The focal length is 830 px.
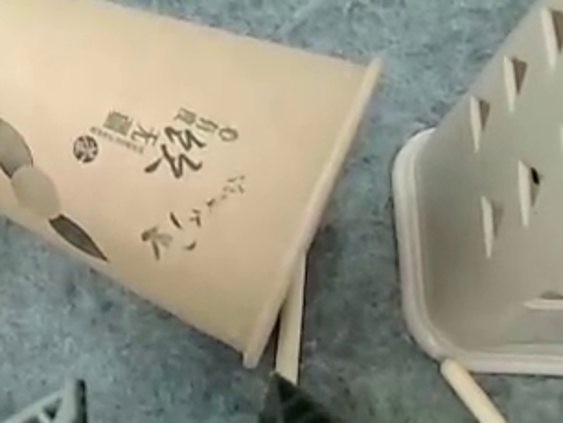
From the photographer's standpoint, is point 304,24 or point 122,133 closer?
point 122,133

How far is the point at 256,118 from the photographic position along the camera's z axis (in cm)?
16.1

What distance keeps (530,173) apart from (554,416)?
0.248 ft

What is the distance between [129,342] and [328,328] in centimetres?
5.2

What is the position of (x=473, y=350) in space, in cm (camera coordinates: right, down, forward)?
(4.8, 3.5, 21.3)

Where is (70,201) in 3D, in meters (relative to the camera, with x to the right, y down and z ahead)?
(-0.043, -0.002, 0.168)

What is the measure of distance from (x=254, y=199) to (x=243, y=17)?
0.11m

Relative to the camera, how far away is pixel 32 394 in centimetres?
19.3

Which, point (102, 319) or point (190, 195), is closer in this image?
point (190, 195)

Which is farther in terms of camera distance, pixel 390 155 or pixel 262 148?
pixel 390 155

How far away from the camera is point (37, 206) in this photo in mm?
174

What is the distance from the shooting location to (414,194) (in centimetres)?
23.1

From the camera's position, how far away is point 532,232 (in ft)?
0.57

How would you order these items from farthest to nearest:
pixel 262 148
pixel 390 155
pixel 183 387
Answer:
pixel 390 155, pixel 183 387, pixel 262 148

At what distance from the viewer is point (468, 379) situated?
0.21 m

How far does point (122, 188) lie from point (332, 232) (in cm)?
8.0

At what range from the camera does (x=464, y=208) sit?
7.99 inches

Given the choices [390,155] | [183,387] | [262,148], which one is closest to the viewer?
[262,148]

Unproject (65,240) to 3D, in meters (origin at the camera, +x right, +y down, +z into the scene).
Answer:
(-0.047, 0.006, 0.179)

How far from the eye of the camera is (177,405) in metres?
0.20

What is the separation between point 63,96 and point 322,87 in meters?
0.05

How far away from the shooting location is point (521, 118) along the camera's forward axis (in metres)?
0.18

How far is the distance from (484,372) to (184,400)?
0.08 metres
